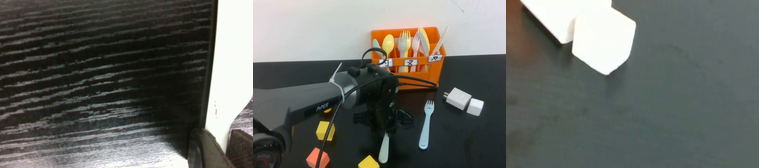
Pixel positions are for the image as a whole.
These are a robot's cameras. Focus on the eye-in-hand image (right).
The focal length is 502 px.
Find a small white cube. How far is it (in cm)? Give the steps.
Location: (603, 38)
Edges: (575, 22), (630, 54)
Span in the image = sqrt((630 - 575)^2 + (54 - 22)^2) = 64 px
Actual span: about 4.5 cm
Distance from the camera = focal length * actual span / span in the image = 502 * 4.5 / 64 = 35.3 cm
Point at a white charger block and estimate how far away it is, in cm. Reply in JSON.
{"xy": [565, 6], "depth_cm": 34.5}
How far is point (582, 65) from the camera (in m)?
0.35
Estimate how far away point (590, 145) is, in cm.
31.5
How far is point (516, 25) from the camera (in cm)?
36.4
